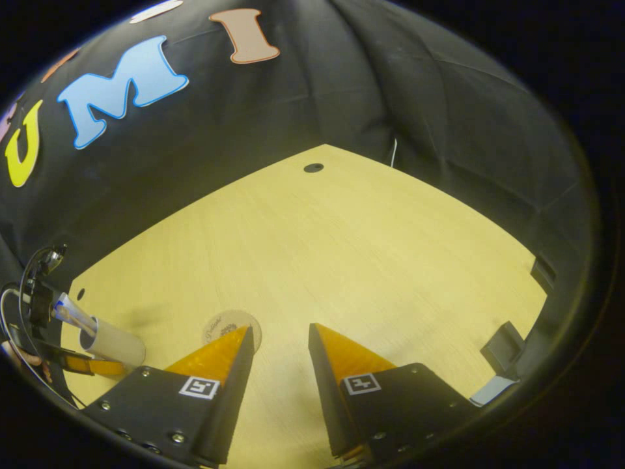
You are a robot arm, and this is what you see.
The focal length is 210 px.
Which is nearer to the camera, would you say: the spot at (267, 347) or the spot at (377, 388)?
the spot at (377, 388)
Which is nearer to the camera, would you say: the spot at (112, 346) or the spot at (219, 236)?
the spot at (112, 346)
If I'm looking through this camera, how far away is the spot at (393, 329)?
214 millimetres
